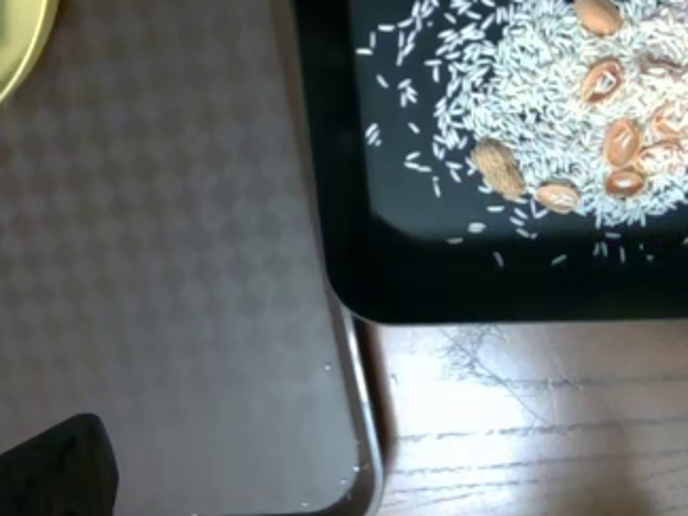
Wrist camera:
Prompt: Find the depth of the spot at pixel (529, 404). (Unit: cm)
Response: approx. 31.2 centimeters

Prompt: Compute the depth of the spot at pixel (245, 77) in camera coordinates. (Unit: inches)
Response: approx. 11.9 inches

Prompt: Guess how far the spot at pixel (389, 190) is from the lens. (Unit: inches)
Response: approx. 11.8 inches

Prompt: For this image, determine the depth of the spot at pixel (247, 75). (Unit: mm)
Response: approx. 301 millimeters

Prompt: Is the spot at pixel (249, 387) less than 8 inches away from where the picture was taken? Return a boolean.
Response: false

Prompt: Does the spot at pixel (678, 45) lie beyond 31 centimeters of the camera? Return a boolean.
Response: false

